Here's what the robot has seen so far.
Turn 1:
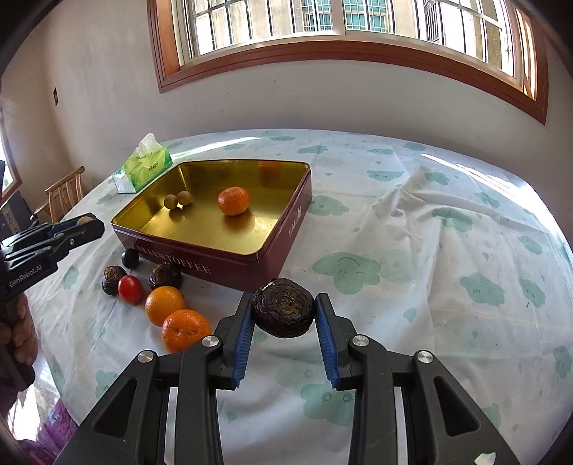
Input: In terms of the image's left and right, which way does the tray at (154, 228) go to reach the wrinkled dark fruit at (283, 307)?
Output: right
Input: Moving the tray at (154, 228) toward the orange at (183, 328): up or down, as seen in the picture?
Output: down
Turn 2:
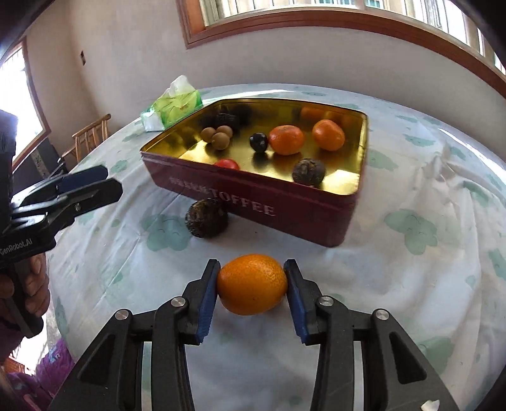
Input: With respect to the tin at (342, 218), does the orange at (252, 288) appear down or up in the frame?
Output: down
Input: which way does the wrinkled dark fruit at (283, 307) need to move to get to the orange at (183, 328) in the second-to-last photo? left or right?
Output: left
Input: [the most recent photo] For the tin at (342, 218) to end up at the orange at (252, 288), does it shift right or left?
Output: left
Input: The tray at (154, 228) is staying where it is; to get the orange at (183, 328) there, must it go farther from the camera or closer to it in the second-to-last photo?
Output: farther
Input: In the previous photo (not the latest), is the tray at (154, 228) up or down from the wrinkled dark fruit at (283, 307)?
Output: up
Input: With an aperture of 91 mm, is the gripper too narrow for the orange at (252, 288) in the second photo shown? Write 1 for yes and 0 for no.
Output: 0
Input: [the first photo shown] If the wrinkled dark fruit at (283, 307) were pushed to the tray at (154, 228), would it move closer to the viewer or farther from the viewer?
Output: farther
